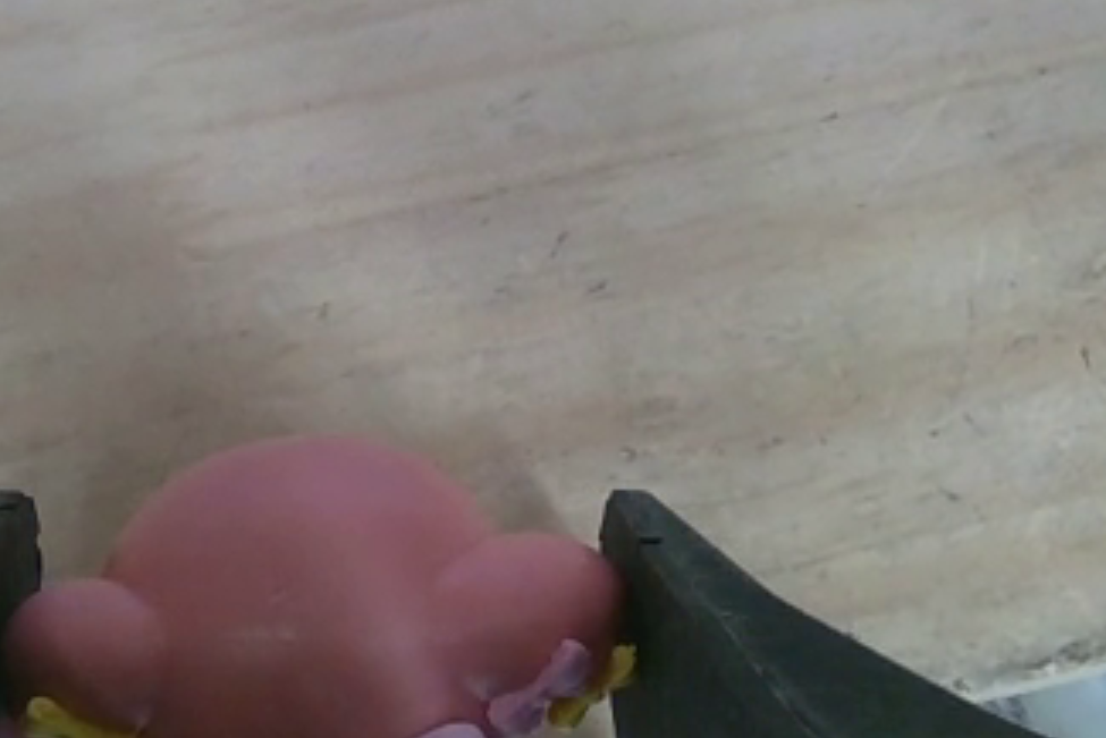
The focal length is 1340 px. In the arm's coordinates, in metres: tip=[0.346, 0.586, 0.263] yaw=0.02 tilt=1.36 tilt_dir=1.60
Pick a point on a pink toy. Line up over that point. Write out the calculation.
Pink toy: pixel (311, 647)
Spot straight below the gripper: (321, 527)
Offset right in the image ≈ 0.001 m
Offset up in the image ≈ -0.021 m
Image right, in the arm's axes = (cos(yaw), sin(yaw)) = (cos(0.02), sin(0.02)) = (1.000, 0.020)
Image up, in the arm's axes = (-sin(yaw), cos(yaw)) = (-0.020, 1.000)
Move = offset right * image right + offset up * image up = 0.001 * (1.000, 0.020) + (-0.021) * (-0.020, 1.000) = (0.001, -0.021) m
New position = tip + move = (0.346, 0.586) + (0.001, -0.021) = (0.347, 0.565) m
Length of the move = sqrt(0.001^2 + (-0.021)^2) = 0.021 m
Lined up before the move (within 0.02 m)? 0.021 >= 0.02, so no
